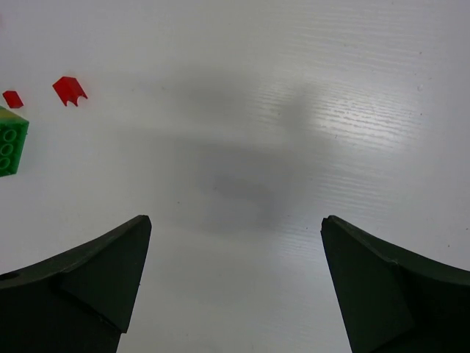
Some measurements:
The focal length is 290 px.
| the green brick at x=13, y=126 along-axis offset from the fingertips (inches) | 5.9 |
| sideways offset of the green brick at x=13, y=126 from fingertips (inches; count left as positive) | +8.8 |
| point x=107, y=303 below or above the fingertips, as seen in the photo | below |
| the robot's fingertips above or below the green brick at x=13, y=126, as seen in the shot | below |
